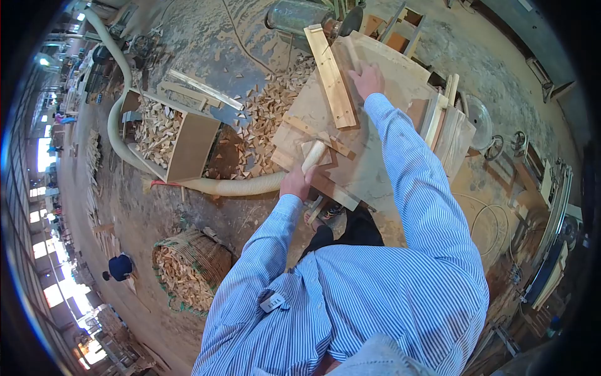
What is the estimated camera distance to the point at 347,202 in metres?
0.64

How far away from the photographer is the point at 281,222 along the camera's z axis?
1.624ft

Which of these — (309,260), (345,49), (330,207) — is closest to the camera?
(309,260)

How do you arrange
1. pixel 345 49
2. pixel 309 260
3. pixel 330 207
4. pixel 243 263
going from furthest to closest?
1. pixel 330 207
2. pixel 345 49
3. pixel 309 260
4. pixel 243 263

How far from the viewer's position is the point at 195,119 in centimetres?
116.5

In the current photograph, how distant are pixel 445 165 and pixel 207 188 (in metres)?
1.80

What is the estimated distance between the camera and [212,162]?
165.4 cm

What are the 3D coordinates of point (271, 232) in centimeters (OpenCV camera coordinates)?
(-7.4, 10.7, 46.5)

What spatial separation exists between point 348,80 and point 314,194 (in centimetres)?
54.0

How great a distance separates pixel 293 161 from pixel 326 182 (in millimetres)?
134

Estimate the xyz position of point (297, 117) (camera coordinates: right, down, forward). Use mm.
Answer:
(-15, -237, 602)

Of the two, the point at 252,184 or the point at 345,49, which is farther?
the point at 252,184

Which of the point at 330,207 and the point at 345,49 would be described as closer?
the point at 345,49

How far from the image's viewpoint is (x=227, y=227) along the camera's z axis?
167.3 cm

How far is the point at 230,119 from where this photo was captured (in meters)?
1.54

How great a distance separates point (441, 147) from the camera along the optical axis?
0.43 metres

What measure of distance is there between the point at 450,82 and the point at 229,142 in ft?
5.66

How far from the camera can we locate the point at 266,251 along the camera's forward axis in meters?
0.43

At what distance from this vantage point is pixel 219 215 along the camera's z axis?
168.4 cm

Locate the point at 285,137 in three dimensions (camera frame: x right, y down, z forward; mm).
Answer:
(-53, -170, 622)

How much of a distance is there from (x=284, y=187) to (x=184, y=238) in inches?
49.88

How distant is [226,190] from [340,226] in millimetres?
998

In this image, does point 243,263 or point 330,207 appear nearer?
point 243,263
